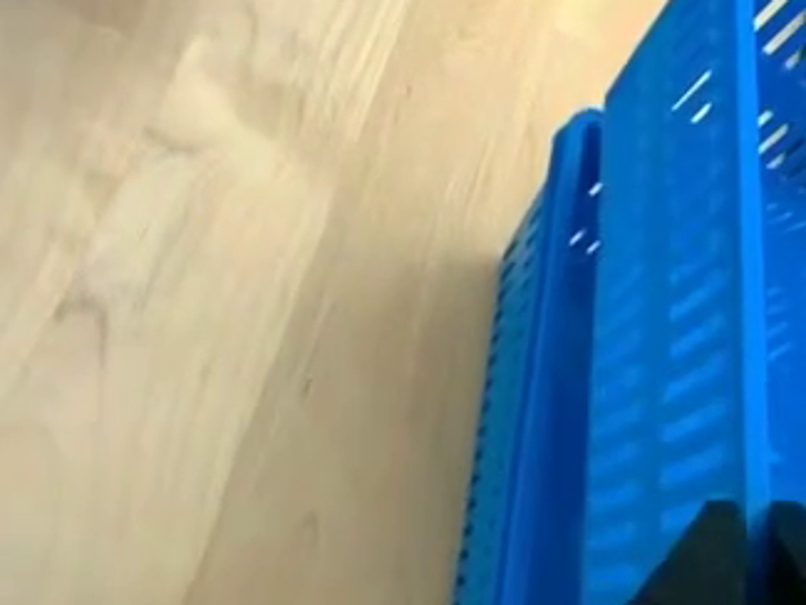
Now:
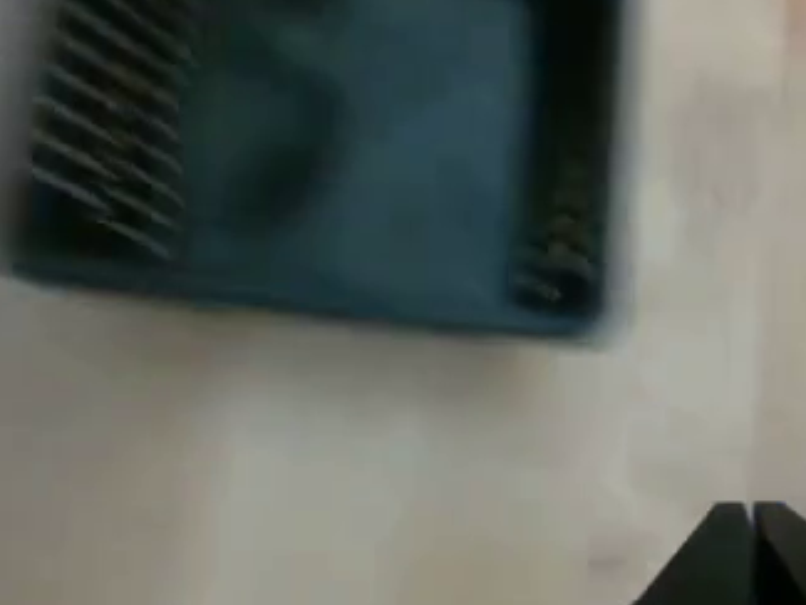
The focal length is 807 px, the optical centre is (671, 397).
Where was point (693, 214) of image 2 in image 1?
out of view
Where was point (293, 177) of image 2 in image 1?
out of view
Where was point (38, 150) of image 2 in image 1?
out of view
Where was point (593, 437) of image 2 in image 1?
[191, 36]
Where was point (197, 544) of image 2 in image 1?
out of view
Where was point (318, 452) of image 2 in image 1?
out of view
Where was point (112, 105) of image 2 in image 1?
out of view
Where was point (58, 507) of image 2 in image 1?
out of view
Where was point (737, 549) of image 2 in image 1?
on the gripper
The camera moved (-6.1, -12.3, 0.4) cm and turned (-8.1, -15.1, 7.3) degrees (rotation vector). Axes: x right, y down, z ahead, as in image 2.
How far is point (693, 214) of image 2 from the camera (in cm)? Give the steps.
Match in image 1: out of view, so can't triangulate
Estimated depth ≈ 23.9 cm
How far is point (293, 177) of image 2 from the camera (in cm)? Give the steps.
Match in image 1: out of view, so can't triangulate
Estimated depth ≈ 19.9 cm
